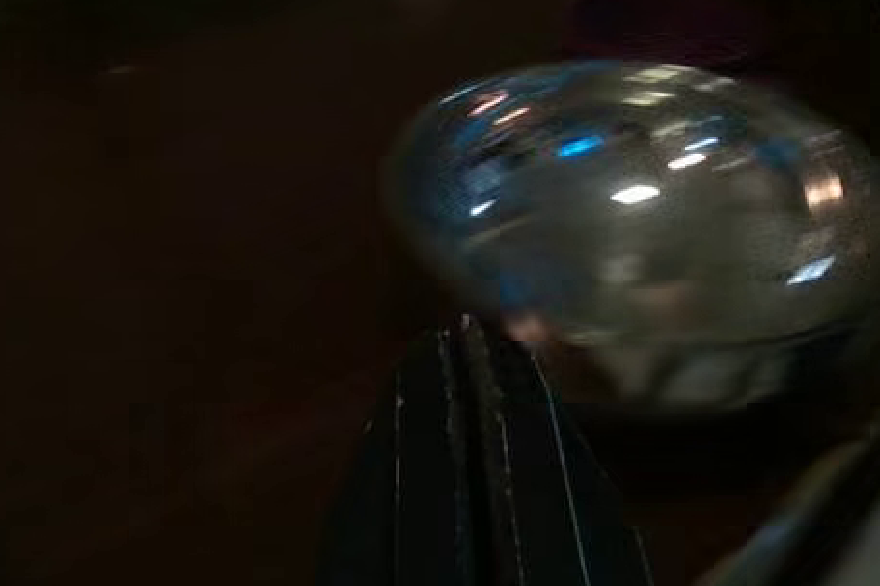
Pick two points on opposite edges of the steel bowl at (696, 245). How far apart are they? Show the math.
True size ≈ 15.5 cm
Edge pixels: (458, 89), (851, 346)
Apparent size = √((851 - 458)² + (346 - 89)²) = 470 px
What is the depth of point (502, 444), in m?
0.080
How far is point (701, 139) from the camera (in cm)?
30.5
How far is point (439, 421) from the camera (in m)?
0.085
